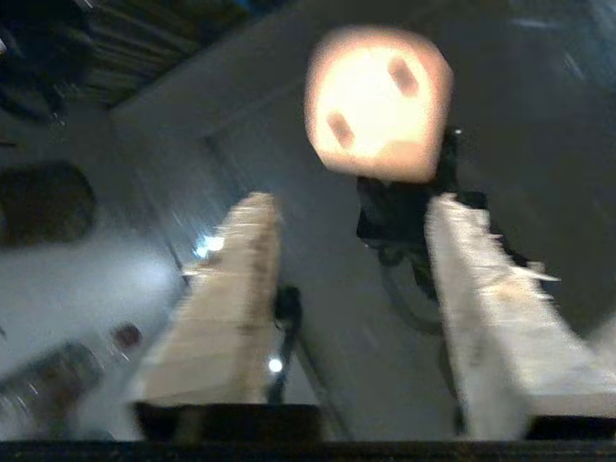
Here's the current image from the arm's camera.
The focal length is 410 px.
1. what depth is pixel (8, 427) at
Roughly 32.9 cm from the viewpoint.
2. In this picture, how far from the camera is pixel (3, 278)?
Maybe 33.2 cm.
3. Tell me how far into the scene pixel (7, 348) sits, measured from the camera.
Depth: 33.2 cm.
